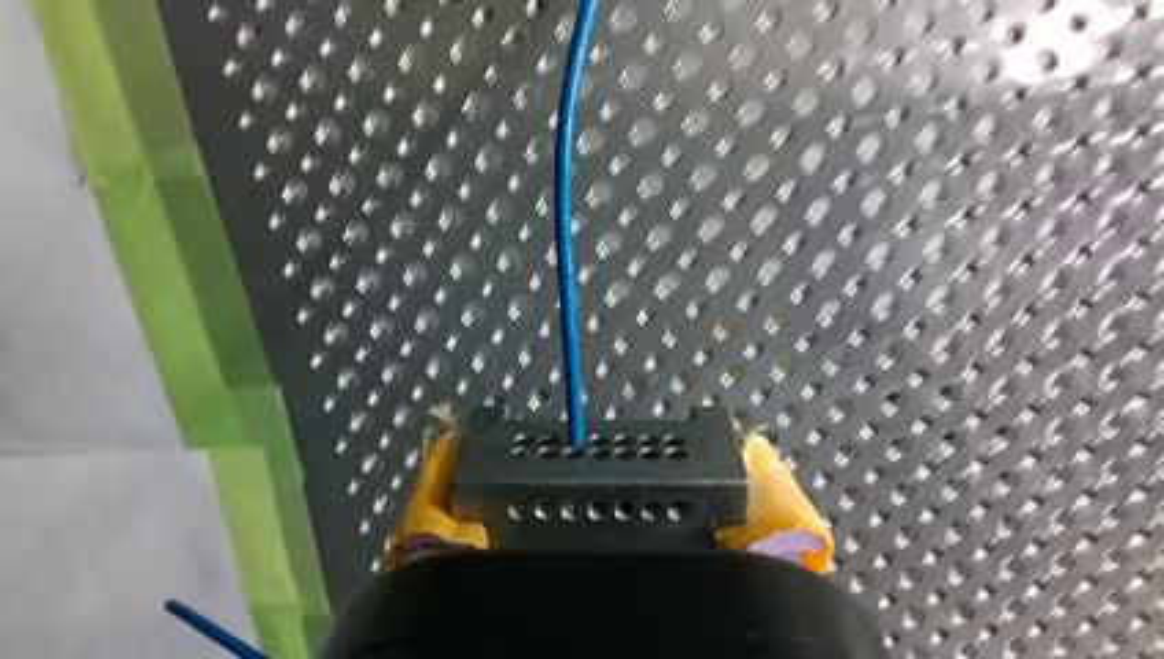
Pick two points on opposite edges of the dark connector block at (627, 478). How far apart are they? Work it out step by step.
Physical span ≈ 4.1 cm
Edge pixels: (451, 474), (745, 482)
Span in pixels = sqrt((745 - 451)^2 + (482 - 474)^2) = 294 px
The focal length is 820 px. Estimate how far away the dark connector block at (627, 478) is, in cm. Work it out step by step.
Distance from the camera = focal length * physical span / span in pixels = 820 * 4.1 / 294 = 11.4 cm
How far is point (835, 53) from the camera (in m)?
0.291
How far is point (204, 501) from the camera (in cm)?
37.9
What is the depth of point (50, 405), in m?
0.373
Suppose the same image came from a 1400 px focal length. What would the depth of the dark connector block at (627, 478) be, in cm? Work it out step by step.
Distance from the camera = focal length * physical span / span in pixels = 1400 * 4.1 / 294 = 19.5 cm
